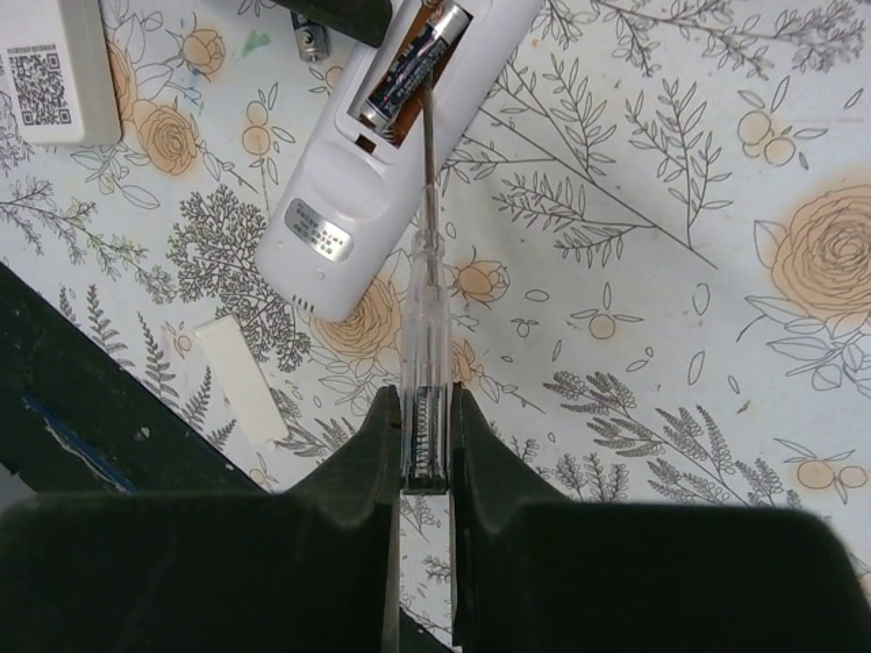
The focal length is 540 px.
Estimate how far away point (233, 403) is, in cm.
25.2
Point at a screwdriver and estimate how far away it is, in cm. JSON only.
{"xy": [428, 370], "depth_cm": 13.7}
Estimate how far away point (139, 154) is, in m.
0.228
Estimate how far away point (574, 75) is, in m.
0.171
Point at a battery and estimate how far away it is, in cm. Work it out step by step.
Pixel: (445, 26)
Edge pixels: (400, 54), (427, 75)
Size in the image = sqrt((427 - 400)**2 + (75 - 54)**2) = 34 px
True size ~ 1.1 cm
Distance = focal length * true size / size in the image = 540 * 1.1 / 34 = 17.5 cm
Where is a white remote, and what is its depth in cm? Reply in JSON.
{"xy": [351, 196], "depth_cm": 18.3}
